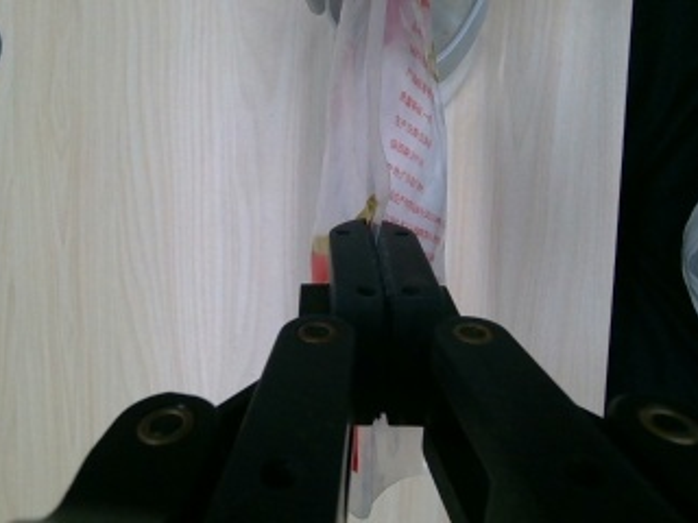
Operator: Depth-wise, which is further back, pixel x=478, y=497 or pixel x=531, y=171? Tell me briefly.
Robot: The more distant is pixel x=531, y=171.
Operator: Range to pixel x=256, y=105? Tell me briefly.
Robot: It's 356 millimeters away.
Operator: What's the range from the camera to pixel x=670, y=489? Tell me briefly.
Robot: Depth: 52 millimeters.
